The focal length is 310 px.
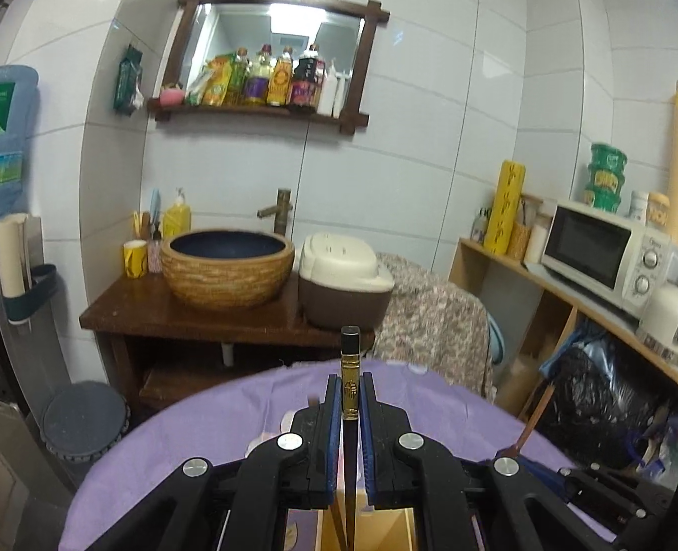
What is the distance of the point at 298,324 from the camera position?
0.737 m

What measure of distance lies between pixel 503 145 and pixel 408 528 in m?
1.400

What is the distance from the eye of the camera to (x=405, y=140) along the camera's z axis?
1060 mm

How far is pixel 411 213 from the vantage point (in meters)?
1.168

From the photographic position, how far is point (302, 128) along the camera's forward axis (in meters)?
0.981

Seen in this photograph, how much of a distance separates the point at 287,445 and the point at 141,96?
3.166 ft

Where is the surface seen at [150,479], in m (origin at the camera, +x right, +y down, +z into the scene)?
(-0.245, 0.249, 0.268)

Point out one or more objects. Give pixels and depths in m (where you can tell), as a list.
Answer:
- microwave (604, 254): 0.636 m
- black chopstick (349, 369)

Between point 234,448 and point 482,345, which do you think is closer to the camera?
point 234,448

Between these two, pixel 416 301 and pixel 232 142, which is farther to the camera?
pixel 232 142

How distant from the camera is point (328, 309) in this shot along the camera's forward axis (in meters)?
0.695

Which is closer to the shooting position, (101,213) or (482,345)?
(101,213)

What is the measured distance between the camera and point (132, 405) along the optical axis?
70.4 cm

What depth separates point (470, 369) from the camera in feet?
2.875

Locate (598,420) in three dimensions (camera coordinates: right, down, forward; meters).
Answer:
(0.626, 0.331, 0.476)

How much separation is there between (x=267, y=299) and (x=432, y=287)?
17.42 inches

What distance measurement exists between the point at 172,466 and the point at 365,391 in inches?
14.09

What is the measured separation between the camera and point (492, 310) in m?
1.244
